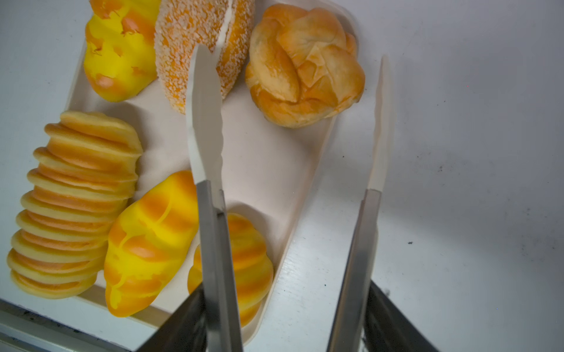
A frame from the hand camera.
Q: How much lateral travel brings the tool tip in line with the speckled bun near 177,45? Answer in mm. Answer in JSON. Count left as positive.
A: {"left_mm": 74}
Q: My fingers need to get to the knot roll near 304,64. Left or right, up or down, forward or back, by how much each? Answer in mm. Answer in JSON. Positive means left and down and forward.
A: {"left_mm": -14, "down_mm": -91, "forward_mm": 97}
Q: What advance is still needed to bring the fingertips level with the speckled bun near 177,45? Answer in mm. Answer in JSON.
A: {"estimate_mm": 94}
Q: Up or down in the image to point at the speckled bun near 177,45? Answer in JSON.
A: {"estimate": "up"}
